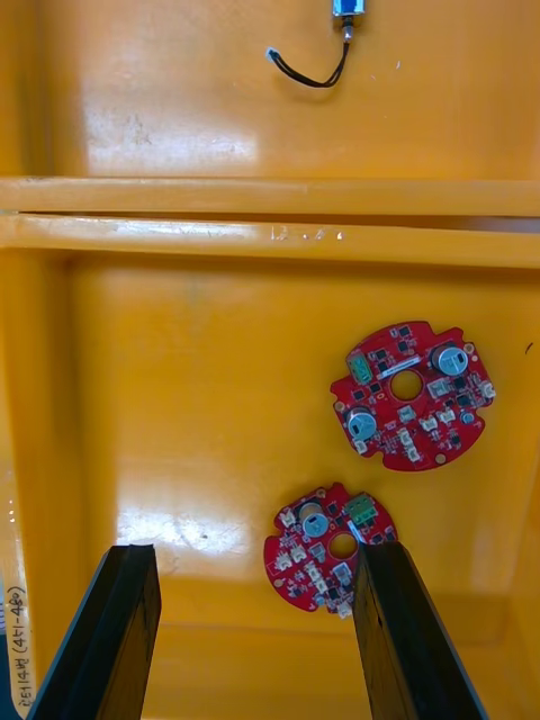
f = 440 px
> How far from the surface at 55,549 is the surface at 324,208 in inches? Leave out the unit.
10.1
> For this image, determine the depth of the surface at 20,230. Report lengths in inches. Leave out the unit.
8.0
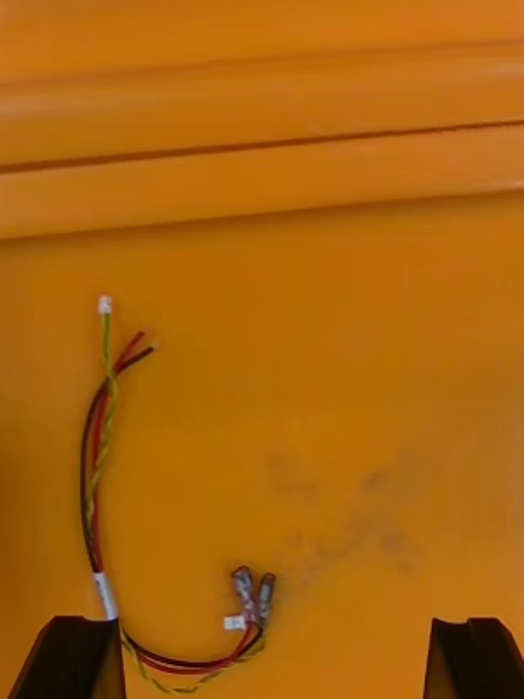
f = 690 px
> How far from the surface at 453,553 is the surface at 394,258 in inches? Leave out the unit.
4.9
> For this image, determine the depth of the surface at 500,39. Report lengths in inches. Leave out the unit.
8.0
